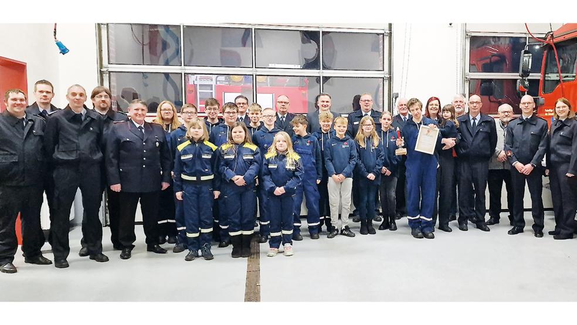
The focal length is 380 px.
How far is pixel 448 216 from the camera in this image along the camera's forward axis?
449cm

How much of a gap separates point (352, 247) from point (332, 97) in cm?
324

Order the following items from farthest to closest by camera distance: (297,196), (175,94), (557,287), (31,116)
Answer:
(175,94), (297,196), (31,116), (557,287)

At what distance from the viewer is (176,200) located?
3.82 m

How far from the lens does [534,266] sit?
3.24 metres

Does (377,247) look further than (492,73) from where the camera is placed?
No

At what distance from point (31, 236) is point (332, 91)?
182 inches

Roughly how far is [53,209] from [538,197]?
16.5 feet

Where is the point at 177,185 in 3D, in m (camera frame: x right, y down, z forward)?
(-1.05, 0.21, 3.56)

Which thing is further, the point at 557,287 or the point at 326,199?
the point at 326,199

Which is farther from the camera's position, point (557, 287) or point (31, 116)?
point (31, 116)

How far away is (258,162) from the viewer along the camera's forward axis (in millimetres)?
3527

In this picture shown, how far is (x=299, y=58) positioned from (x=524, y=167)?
3468 mm

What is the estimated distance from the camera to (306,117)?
4699 mm

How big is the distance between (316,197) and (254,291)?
5.28 ft

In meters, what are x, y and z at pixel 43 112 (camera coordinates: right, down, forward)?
(-2.30, -0.47, 3.53)

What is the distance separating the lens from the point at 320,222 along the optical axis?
173 inches

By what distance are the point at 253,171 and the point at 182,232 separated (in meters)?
1.06

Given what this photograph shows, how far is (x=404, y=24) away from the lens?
584 centimetres

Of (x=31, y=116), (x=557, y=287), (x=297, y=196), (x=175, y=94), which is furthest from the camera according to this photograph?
(x=175, y=94)

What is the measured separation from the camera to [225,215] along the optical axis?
3.78 metres

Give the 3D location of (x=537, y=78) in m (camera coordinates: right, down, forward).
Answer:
(3.78, -1.28, 5.70)

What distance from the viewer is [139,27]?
5598 mm
